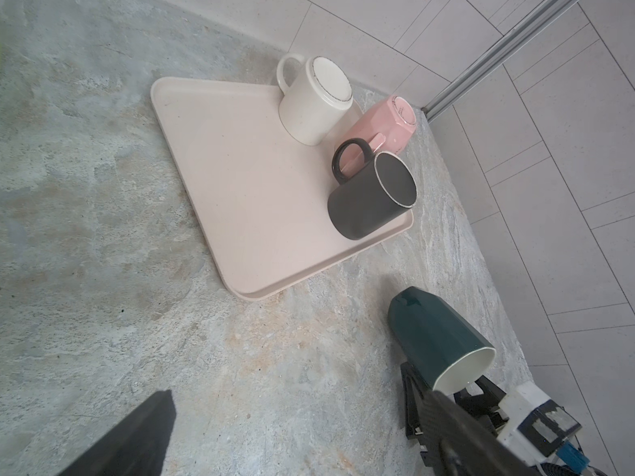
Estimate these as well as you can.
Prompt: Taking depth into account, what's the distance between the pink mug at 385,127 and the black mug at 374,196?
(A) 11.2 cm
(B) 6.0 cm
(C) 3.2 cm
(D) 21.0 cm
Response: (A) 11.2 cm

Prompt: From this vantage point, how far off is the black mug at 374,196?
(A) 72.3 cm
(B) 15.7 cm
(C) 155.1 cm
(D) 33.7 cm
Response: (D) 33.7 cm

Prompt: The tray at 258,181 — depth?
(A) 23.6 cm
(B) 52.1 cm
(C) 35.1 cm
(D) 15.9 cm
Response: (C) 35.1 cm

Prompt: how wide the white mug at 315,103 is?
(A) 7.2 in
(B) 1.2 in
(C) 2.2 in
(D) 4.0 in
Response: (D) 4.0 in

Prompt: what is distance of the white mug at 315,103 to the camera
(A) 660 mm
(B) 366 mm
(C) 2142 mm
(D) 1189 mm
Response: (B) 366 mm

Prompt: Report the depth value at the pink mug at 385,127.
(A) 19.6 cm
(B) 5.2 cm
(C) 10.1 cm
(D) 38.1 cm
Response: (D) 38.1 cm

